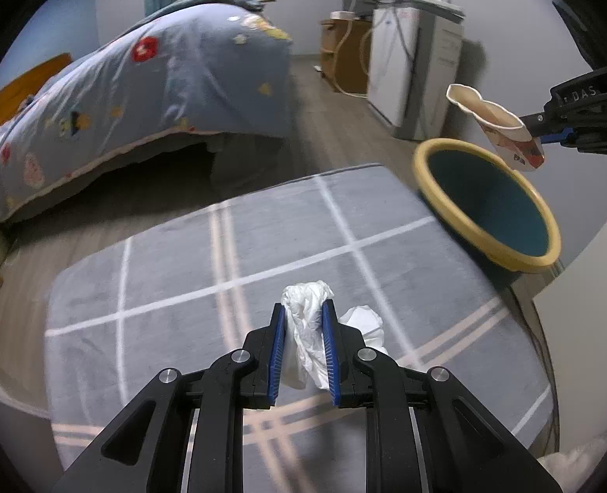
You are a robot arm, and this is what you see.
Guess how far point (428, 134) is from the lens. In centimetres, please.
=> I'd say 83.9 centimetres.
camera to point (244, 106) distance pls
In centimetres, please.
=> It's about 45.6 centimetres away.
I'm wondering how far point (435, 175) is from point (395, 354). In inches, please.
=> I'd say 12.0 inches.
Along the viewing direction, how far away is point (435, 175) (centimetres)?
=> The depth is 34.2 centimetres.
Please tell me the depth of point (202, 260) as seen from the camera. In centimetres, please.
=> About 22.4 centimetres.
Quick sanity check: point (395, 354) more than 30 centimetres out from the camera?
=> Nope
